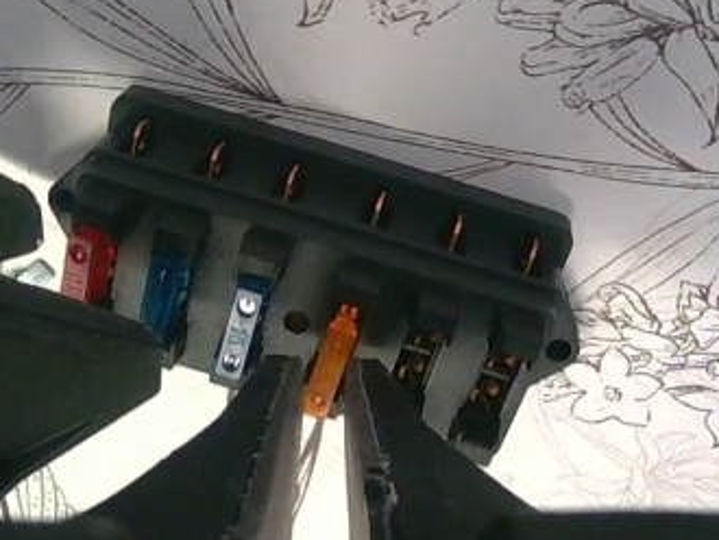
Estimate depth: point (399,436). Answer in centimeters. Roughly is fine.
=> Approximately 10 cm
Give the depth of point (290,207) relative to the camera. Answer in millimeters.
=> Approximately 157 mm
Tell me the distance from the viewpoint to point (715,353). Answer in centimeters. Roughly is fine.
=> Approximately 18 cm
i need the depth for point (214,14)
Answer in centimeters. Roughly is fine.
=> Approximately 16 cm
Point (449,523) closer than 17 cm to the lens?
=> Yes
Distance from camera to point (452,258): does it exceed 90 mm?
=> Yes
